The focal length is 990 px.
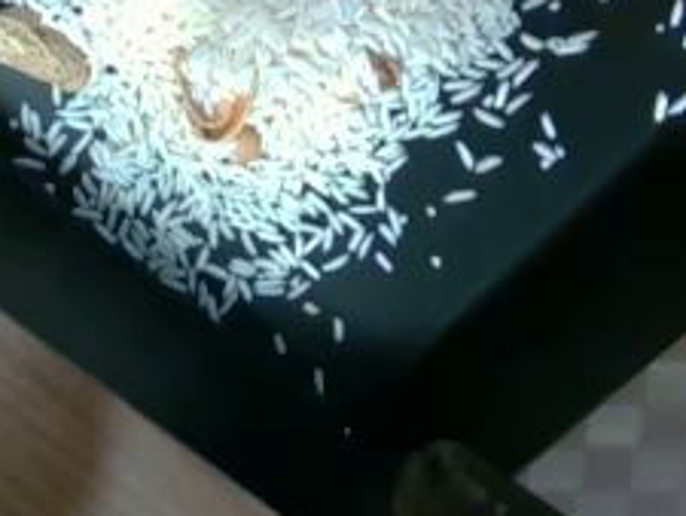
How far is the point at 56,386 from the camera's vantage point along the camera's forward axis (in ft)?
0.792

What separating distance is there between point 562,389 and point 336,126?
71 millimetres

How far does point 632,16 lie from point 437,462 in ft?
0.503

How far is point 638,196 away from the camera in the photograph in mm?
236

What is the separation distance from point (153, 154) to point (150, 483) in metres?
0.091

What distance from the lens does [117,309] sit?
216 mm

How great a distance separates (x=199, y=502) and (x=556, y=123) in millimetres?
128

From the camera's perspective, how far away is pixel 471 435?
23.3cm

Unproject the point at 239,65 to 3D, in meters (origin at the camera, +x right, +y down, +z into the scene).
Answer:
(-0.022, -0.041, 0.209)

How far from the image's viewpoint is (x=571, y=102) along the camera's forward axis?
22.8cm

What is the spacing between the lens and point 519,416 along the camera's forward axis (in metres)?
0.227

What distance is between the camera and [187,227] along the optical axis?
0.226m

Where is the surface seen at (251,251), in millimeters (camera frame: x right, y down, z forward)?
(-22, -1, 231)

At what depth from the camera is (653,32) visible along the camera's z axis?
22.5 centimetres

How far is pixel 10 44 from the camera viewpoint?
19.9 cm

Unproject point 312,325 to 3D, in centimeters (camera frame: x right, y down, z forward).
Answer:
(-0.8, 1.6, 24.2)

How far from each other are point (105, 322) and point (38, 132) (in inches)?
1.74
